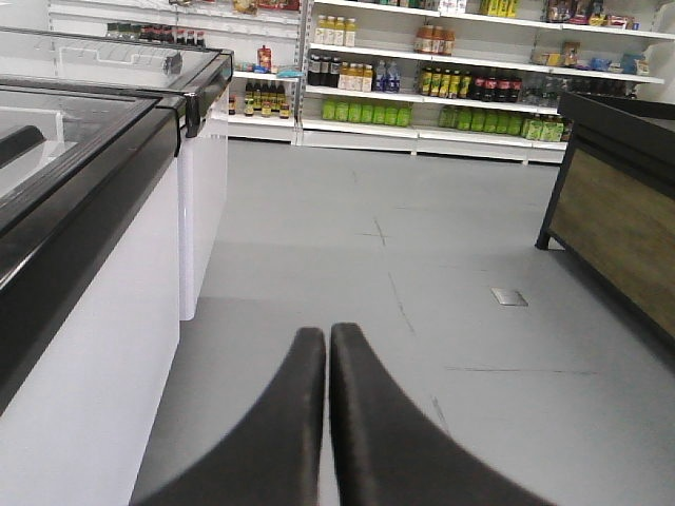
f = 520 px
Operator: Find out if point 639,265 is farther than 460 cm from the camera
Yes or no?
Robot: no
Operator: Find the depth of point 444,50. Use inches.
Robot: ~130.4 in
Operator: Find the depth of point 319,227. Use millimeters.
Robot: ~2658 mm
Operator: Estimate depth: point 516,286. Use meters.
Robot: ~2.282 m
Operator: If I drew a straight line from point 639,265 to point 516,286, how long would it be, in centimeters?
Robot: ~49.9 cm
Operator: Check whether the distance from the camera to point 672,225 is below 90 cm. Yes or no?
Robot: no
